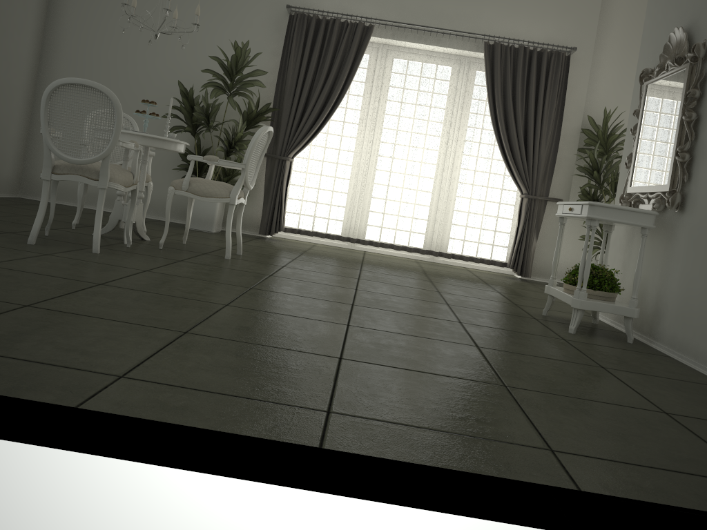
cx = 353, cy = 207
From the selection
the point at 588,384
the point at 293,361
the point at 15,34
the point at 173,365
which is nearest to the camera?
the point at 173,365

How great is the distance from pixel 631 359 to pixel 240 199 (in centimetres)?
295

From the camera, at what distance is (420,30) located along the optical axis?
7.00 m

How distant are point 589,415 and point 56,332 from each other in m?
1.79

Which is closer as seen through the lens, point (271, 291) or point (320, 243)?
point (271, 291)

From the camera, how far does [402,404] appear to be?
1.85 meters

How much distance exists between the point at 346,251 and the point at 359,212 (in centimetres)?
48

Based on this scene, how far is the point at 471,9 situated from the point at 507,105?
1240 mm

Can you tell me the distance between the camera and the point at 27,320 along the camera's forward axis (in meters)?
2.11

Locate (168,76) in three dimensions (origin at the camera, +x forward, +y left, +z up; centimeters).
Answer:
(718, 217, 154)

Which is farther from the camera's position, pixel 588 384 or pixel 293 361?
pixel 588 384

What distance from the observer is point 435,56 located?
23.1ft

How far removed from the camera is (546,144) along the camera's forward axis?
6.78m

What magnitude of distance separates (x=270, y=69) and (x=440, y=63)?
77.6 inches

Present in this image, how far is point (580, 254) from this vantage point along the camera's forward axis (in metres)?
7.31

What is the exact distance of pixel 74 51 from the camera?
7.22m

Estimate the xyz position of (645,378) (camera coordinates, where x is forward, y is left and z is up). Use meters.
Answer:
(2.75, -1.32, -0.77)

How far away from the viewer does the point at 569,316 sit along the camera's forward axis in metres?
4.42

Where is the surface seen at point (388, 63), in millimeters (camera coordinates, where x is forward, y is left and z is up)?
(7061, -404, 1664)

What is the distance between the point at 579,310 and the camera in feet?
12.1

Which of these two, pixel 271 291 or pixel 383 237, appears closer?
pixel 271 291

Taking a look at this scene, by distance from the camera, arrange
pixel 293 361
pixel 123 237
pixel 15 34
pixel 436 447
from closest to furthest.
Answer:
pixel 436 447
pixel 293 361
pixel 123 237
pixel 15 34

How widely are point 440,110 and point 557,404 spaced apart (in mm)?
5243
